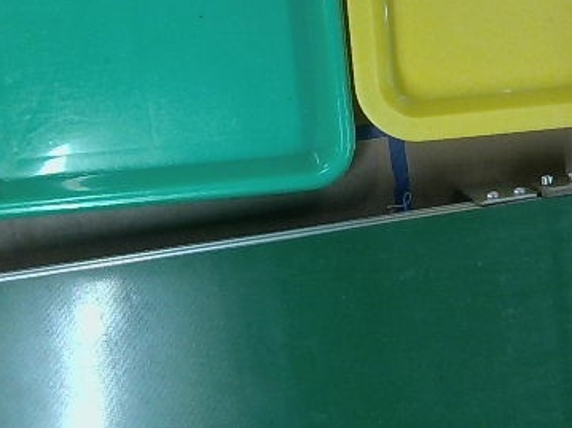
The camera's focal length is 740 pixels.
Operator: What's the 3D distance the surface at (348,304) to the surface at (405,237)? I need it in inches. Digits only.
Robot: 1.9
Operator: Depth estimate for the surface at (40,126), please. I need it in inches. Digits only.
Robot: 18.7
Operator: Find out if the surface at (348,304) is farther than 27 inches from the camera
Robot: no
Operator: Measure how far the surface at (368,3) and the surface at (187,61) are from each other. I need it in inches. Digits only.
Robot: 4.7
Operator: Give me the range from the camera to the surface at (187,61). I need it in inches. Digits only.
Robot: 18.2
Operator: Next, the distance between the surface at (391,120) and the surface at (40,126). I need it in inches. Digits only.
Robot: 8.6
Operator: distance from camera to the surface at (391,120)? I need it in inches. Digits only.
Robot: 16.9
